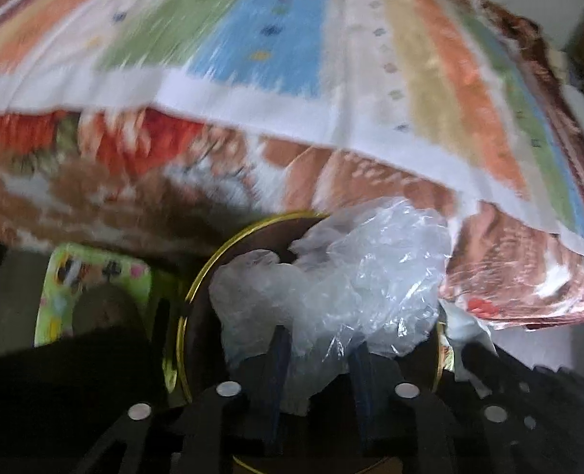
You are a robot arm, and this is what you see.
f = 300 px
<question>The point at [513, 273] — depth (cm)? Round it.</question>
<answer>31 cm.</answer>
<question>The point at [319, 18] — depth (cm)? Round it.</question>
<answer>31 cm.</answer>
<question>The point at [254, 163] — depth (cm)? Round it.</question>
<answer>23 cm.</answer>
